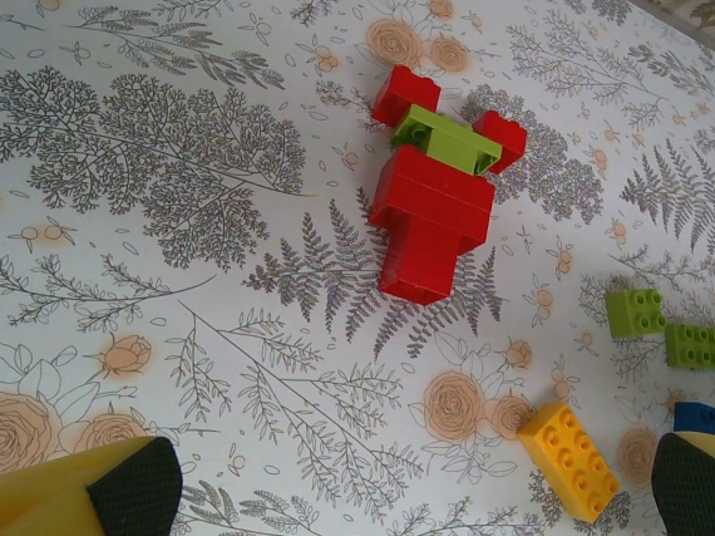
- Should the camera swing right or left to bring the orange-yellow brick at (x=553, y=437) toward the centre of the view?
- Right.
- To bring the orange-yellow brick at (x=553, y=437) to the middle of the view, should the image content be dragged left or right?
- Left.
